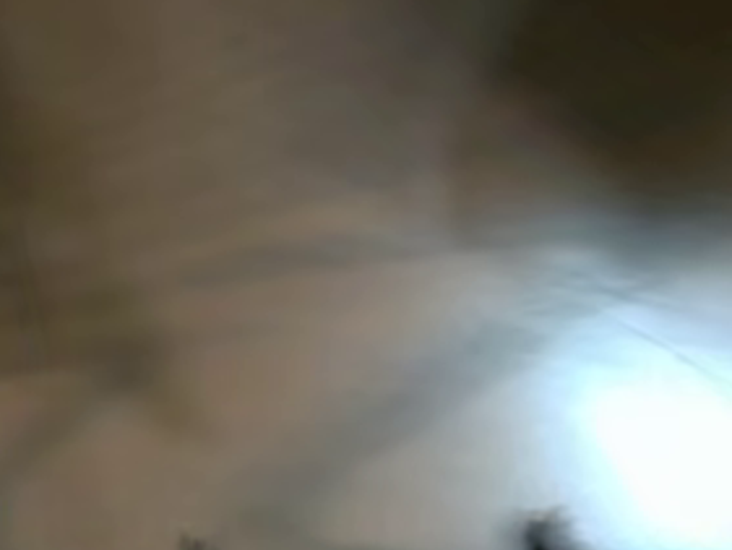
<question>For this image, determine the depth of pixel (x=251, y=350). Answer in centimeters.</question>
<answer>15.9 cm</answer>
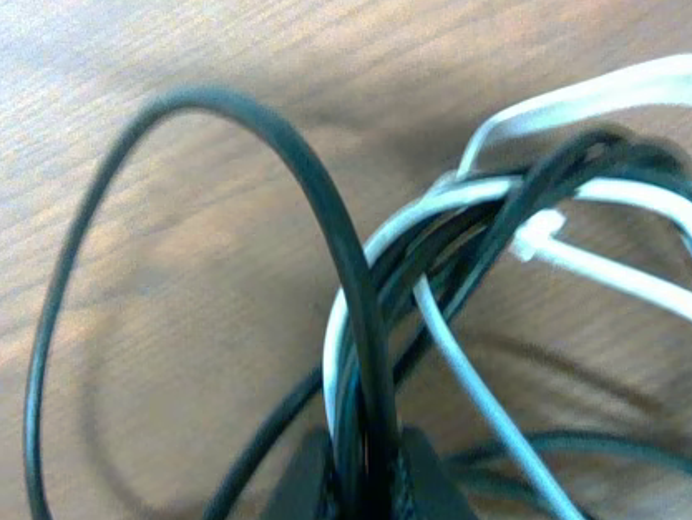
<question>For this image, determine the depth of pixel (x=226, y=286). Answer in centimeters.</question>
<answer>19.7 cm</answer>
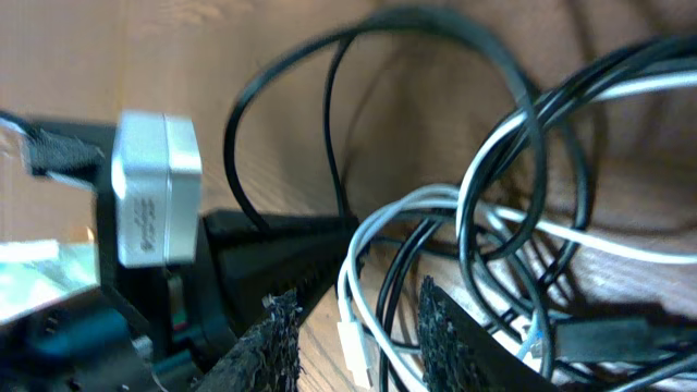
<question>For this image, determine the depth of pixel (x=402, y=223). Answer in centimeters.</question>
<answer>19.8 cm</answer>
